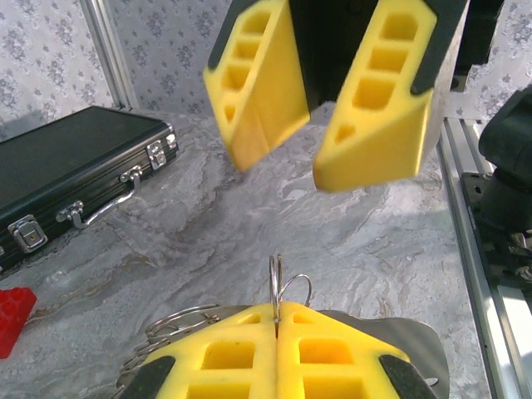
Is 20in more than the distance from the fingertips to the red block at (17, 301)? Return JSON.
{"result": true}
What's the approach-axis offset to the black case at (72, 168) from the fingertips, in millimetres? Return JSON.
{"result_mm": 314}
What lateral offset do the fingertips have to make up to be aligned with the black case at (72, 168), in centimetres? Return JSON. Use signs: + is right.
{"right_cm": -25.4}
